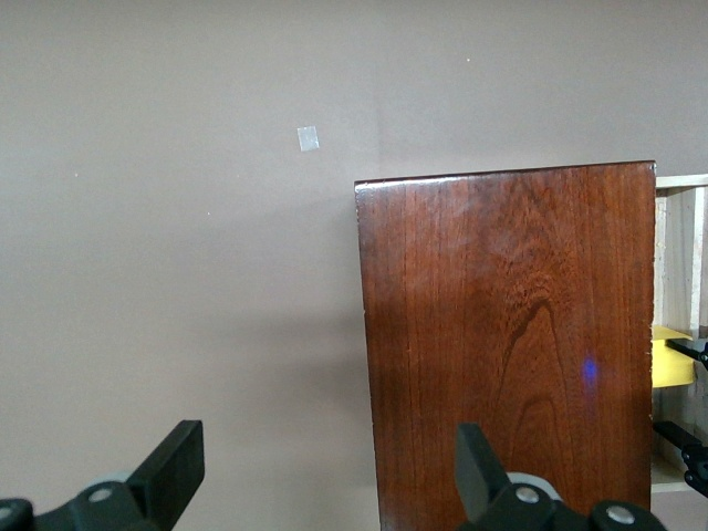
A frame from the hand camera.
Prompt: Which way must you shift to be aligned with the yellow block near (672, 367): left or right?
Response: Right.

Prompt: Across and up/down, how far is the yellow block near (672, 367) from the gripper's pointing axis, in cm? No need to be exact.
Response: 32cm to the right, then 6cm down.

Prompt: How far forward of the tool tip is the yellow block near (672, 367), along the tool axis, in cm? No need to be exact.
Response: ~25cm.

